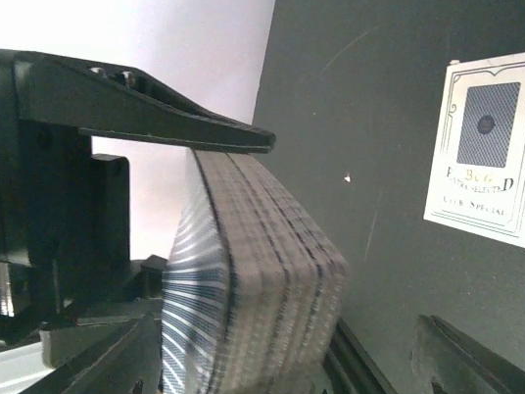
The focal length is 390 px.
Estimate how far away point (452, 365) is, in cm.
7.3
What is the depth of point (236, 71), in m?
0.561
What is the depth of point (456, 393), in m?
0.073
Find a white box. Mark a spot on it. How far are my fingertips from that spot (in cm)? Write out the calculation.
Where the fingertips would meet: at (286, 335), depth: about 9.6 cm
White box: at (512, 108), depth: about 17.9 cm
Ahead = object depth - fingertip depth = 17.9 - 9.6 = 8.3 cm
Right of the fingertips: about 10.9 cm
Down from the fingertips: about -7.7 cm
Straight-line distance = sqrt(ahead^2 + right^2 + down^2) = sqrt(8.3^2 + 10.9^2 + (-7.7)^2) = 15.7 cm
